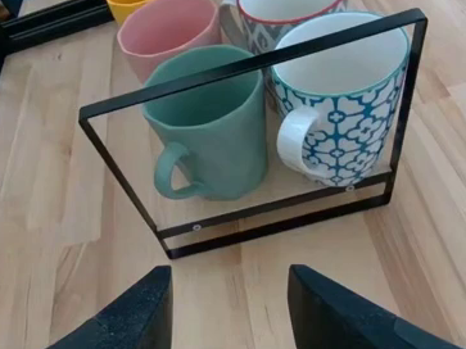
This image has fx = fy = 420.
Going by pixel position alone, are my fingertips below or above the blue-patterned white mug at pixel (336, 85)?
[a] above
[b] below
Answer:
b
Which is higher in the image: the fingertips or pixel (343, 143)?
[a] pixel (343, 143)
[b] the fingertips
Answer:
a
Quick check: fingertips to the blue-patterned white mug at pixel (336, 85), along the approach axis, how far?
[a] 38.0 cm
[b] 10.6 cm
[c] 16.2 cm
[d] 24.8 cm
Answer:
c
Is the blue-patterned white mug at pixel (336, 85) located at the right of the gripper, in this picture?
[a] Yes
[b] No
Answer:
a
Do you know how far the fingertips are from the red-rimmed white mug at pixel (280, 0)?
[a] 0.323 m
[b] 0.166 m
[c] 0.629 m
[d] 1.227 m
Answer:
a
